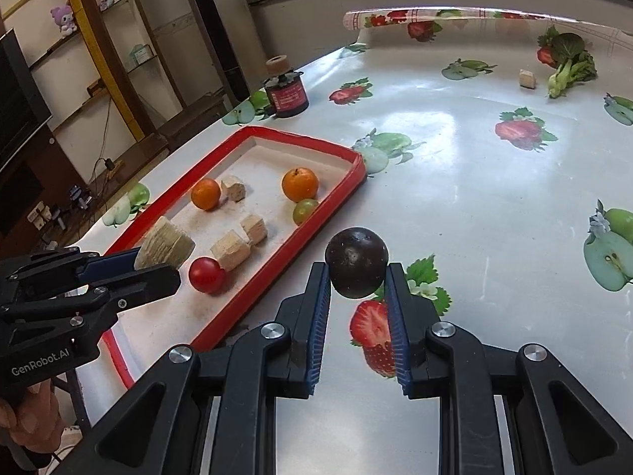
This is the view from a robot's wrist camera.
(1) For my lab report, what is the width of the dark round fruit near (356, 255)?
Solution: 2.4 centimeters
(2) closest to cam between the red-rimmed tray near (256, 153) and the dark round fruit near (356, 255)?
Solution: The dark round fruit
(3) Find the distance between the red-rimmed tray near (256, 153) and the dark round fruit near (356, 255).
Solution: 31.9 centimeters
